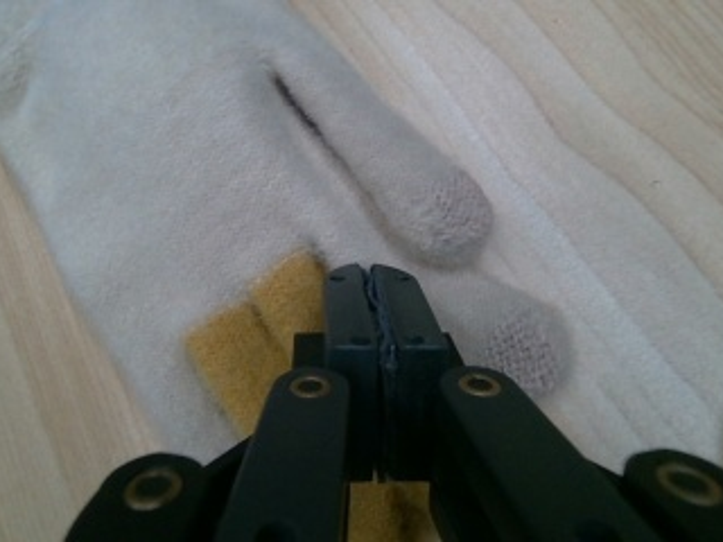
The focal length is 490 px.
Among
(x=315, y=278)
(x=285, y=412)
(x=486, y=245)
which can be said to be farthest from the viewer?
(x=486, y=245)

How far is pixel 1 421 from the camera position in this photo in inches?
4.55

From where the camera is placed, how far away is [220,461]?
6.2cm

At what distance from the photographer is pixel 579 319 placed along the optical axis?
0.114m

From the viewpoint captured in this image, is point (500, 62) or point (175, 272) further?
point (500, 62)

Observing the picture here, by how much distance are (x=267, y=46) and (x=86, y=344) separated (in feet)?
0.275

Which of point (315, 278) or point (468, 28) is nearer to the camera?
point (315, 278)

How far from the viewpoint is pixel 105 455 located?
11.2cm

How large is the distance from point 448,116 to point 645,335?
0.225 feet

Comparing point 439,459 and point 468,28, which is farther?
point 468,28

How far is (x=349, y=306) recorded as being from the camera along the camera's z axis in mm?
85

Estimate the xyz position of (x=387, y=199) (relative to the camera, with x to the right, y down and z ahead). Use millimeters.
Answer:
(5, -14, 98)

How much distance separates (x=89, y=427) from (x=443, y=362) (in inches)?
3.55

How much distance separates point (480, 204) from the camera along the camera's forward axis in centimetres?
11.8

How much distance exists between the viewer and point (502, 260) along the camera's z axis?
4.59 inches

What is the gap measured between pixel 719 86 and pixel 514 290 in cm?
7.3

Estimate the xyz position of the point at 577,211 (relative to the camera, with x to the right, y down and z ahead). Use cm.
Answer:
(5.1, -1.4, 12.0)

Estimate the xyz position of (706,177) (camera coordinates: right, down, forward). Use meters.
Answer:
(0.080, -0.022, 0.120)

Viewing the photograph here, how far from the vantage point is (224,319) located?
0.093 m

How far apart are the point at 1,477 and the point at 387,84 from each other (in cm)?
13.8

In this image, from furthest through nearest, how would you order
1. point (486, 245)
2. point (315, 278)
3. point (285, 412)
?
point (486, 245) → point (315, 278) → point (285, 412)

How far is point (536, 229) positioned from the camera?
0.119 meters
